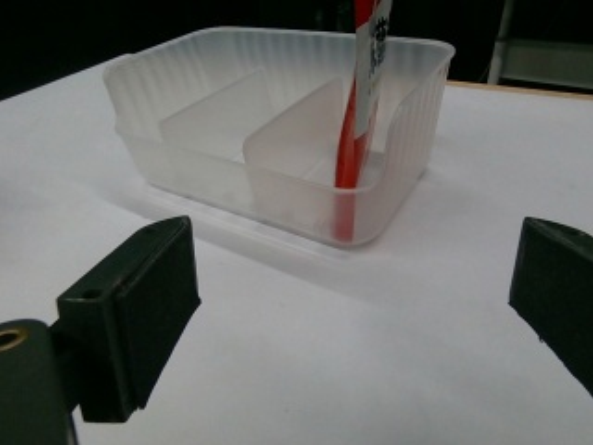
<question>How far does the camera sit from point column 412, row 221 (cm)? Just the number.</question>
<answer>26.9</answer>
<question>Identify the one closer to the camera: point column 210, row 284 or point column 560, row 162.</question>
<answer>point column 210, row 284</answer>
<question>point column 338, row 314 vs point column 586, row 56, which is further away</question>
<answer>point column 586, row 56</answer>
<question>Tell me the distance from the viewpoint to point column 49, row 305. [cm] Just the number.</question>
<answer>24.6</answer>
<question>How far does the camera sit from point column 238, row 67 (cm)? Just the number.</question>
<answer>38.3</answer>
